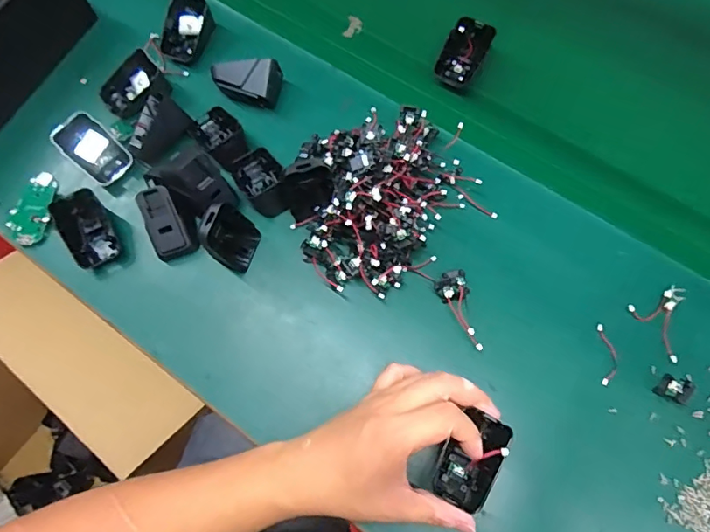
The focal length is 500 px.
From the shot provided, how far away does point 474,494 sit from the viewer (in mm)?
381

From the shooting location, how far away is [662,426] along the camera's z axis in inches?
16.10

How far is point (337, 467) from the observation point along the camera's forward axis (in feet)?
1.165

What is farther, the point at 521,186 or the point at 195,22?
the point at 195,22

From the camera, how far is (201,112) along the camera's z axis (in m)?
0.527

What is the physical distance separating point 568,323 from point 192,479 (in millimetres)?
337

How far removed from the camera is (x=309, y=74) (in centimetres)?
53.7

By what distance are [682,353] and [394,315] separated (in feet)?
0.810

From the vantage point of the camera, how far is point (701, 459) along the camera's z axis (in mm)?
401

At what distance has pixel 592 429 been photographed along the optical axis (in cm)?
42.2

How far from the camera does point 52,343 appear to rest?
725 millimetres

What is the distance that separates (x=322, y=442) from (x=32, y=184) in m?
0.392

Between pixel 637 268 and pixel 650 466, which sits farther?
pixel 637 268

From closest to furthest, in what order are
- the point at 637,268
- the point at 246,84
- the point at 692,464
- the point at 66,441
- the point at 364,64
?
the point at 692,464
the point at 637,268
the point at 246,84
the point at 364,64
the point at 66,441

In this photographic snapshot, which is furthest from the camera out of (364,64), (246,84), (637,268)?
(364,64)

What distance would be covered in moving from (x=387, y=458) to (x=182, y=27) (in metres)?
0.492

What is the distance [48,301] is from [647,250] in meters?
0.746

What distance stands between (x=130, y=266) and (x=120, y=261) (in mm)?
10

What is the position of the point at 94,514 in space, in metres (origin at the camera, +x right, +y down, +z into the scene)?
(-0.180, 0.172, 0.348)

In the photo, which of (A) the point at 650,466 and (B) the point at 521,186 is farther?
(B) the point at 521,186

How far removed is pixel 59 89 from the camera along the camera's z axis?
0.565m

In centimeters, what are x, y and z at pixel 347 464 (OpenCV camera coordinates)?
(-0.5, 14.0, 35.4)

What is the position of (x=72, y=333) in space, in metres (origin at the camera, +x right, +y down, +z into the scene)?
(-0.416, 0.099, 0.742)
